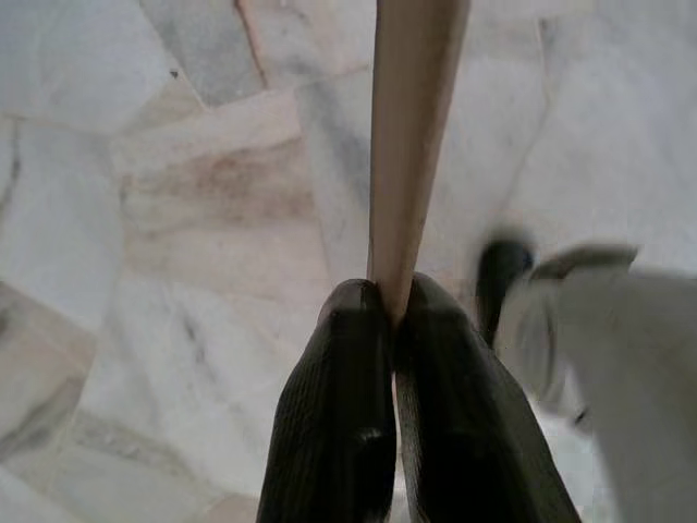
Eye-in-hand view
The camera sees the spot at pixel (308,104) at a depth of 62.7cm.
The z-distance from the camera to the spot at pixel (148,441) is 75.0cm.
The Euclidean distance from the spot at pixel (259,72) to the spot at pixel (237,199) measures 19.0cm.
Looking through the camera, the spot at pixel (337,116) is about 61.4cm away.
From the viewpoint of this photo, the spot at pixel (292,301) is 65.7cm away.
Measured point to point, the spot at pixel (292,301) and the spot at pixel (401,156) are 60.1cm apart.
